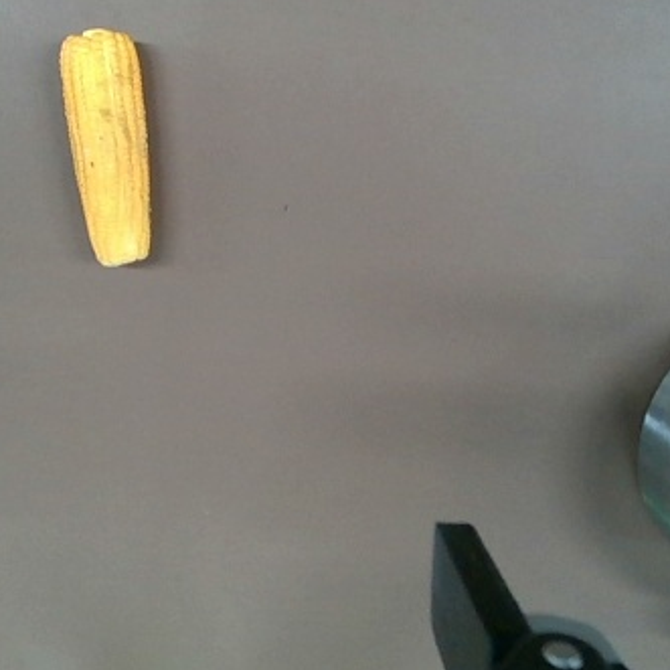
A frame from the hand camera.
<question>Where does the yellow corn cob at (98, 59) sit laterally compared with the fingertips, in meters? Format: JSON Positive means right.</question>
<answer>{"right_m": -0.090}</answer>
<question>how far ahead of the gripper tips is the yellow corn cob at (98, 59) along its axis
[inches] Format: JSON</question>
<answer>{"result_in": 14.0}</answer>
